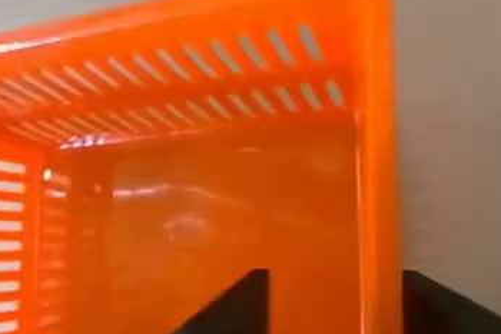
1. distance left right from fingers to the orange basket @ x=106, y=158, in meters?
Left: 0.09 meters.
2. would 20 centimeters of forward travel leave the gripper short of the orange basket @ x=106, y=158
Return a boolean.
False
